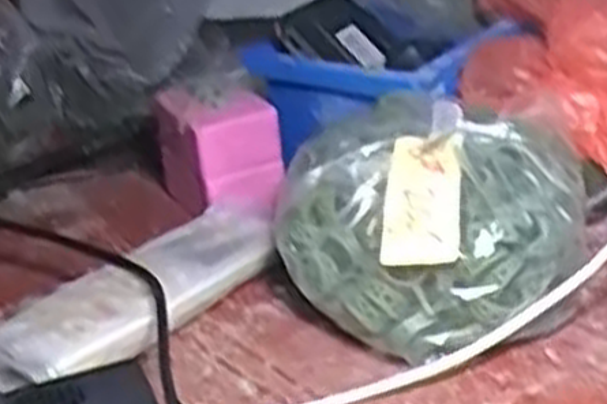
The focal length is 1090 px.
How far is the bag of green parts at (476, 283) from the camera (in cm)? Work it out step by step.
Opposite edges: (274, 223), (586, 223)
Actual size ≈ 14.2 cm
Apparent size = 586 - 274 = 312 px
Depth = focal length × actual size / apparent size = 1090 × 14.2 / 312 = 49.6 cm
